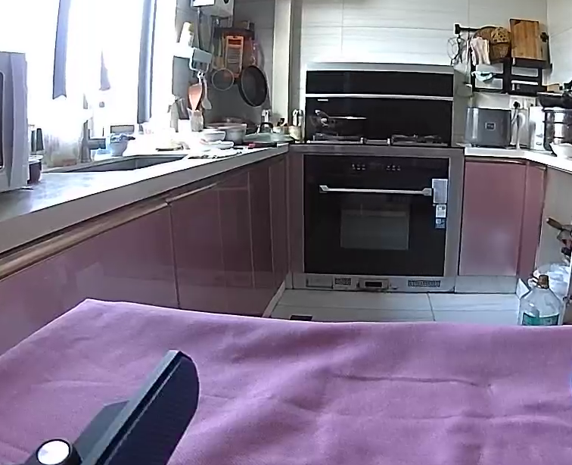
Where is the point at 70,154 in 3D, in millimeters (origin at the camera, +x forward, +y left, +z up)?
(1388, 712, 239)

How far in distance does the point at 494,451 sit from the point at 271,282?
78.42 inches

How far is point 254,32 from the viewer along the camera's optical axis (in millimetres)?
2823

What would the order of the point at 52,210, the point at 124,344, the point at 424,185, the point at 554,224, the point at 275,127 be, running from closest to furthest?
1. the point at 124,344
2. the point at 52,210
3. the point at 554,224
4. the point at 424,185
5. the point at 275,127

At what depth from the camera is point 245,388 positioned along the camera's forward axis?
0.339 meters

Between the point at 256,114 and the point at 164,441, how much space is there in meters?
2.866

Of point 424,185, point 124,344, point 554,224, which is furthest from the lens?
point 424,185

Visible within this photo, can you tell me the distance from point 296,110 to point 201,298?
1.845 m

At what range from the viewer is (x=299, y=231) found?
2502 mm

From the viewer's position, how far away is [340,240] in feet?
8.137

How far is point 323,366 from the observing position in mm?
360

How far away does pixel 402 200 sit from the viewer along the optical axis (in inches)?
92.85

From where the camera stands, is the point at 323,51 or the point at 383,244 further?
the point at 323,51

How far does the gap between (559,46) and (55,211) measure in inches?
109.99

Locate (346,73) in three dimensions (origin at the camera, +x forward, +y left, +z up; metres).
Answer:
(2.699, -0.347, 0.966)

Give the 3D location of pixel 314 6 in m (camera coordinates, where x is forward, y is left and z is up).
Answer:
(2.741, -0.132, 1.441)

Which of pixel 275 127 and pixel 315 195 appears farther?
pixel 275 127

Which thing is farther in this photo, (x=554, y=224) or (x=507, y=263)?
(x=507, y=263)

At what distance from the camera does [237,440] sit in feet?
0.907

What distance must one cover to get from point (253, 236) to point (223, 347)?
4.893ft

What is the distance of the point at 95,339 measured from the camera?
1.302 ft

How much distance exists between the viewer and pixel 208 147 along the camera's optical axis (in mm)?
1849

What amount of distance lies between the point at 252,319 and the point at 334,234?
81.19 inches
